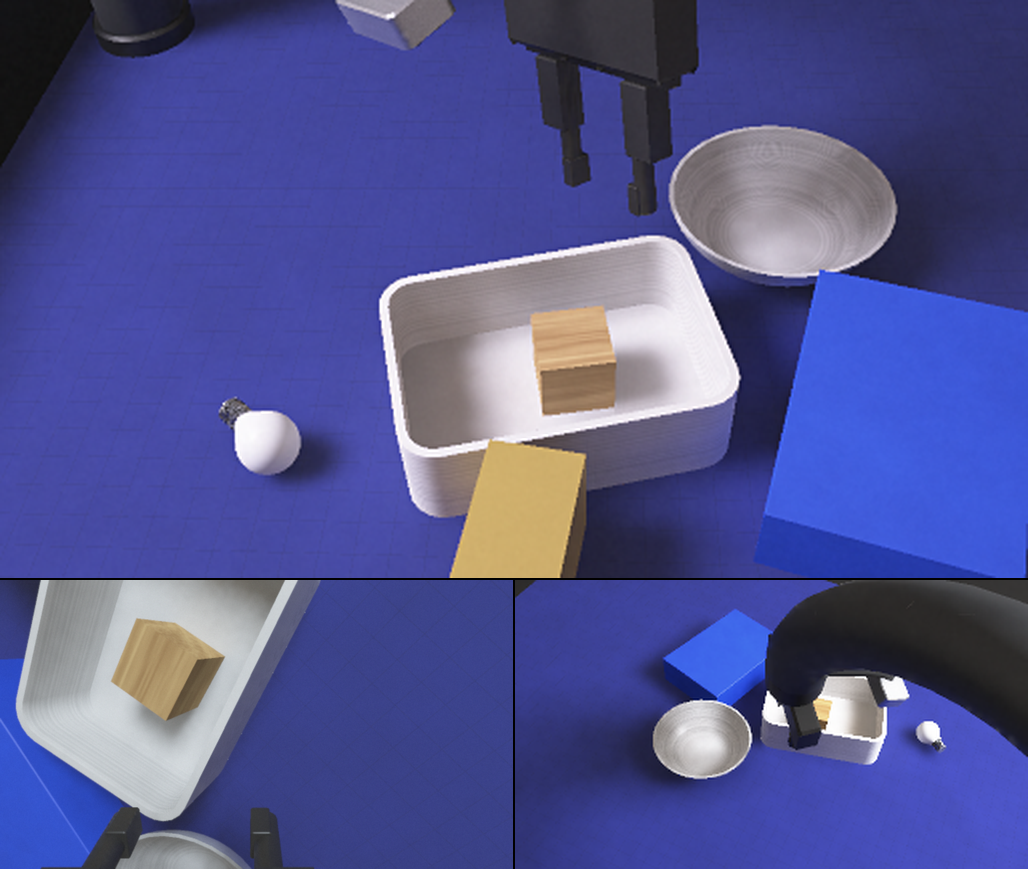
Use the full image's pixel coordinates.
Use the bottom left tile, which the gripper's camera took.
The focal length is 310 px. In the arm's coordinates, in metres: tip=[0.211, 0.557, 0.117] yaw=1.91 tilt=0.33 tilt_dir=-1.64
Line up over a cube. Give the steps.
Cube: pixel (166, 668)
Spot straight below the gripper: (247, 759)
Error right in the picture: about -0.038 m
Error up in the picture: about 0.074 m
Picture right, in the arm's axes = (cos(yaw), sin(yaw)) = (cos(1.91), sin(1.91)) = (-0.333, 0.943)
Picture up, in the arm's axes = (-sin(yaw), cos(yaw)) = (-0.943, -0.333)
Move = error right * picture right + error up * picture up = -0.038 * (-0.333, 0.943) + 0.074 * (-0.943, -0.333) = (-0.057, -0.060) m
Goal = tip + move = (0.211, 0.557) + (-0.057, -0.060) = (0.154, 0.497) m
Distance to move = sqrt((-0.057)^2 + (-0.060)^2) = 0.083 m
Lined up to begin with (within 0.02 m)? 0.083 >= 0.02, so no
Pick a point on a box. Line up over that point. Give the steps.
Box: pixel (43, 795)
Spot straight below the gripper: (247, 759)
Error right in the picture: about -0.150 m
Error up in the picture: about -0.029 m
Picture right, in the arm's axes = (cos(yaw), sin(yaw)) = (cos(1.91), sin(1.91)) = (-0.333, 0.943)
Picture up, in the arm's axes = (-sin(yaw), cos(yaw)) = (-0.943, -0.333)
Move = error right * picture right + error up * picture up = -0.150 * (-0.333, 0.943) + (-0.029) * (-0.943, -0.333) = (0.077, -0.132) m
Goal = tip + move = (0.211, 0.557) + (0.077, -0.132) = (0.288, 0.425) m
Distance to move = sqrt(0.077^2 + (-0.132)^2) = 0.153 m
Lined up to begin with (within 0.02 m)? 0.153 >= 0.02, so no
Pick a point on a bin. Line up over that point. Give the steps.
Bin: pixel (119, 725)
Spot straight below the gripper: (247, 759)
Error right in the picture: about -0.115 m
Error up in the picture: about 0.018 m
Picture right, in the arm's axes = (cos(yaw), sin(yaw)) = (cos(1.91), sin(1.91)) = (-0.333, 0.943)
Picture up, in the arm's axes = (-sin(yaw), cos(yaw)) = (-0.943, -0.333)
Move = error right * picture right + error up * picture up = -0.115 * (-0.333, 0.943) + 0.018 * (-0.943, -0.333) = (0.021, -0.114) m
Goal = tip + move = (0.211, 0.557) + (0.021, -0.114) = (0.232, 0.443) m
Distance to move = sqrt(0.021^2 + (-0.114)^2) = 0.116 m
Lined up to begin with (within 0.02 m)? 0.116 >= 0.02, so no
